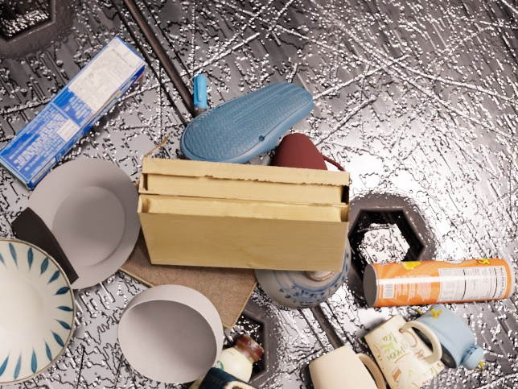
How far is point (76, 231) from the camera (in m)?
0.945
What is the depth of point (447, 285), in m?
1.038
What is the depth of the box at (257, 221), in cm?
91.3
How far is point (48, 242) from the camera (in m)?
0.937
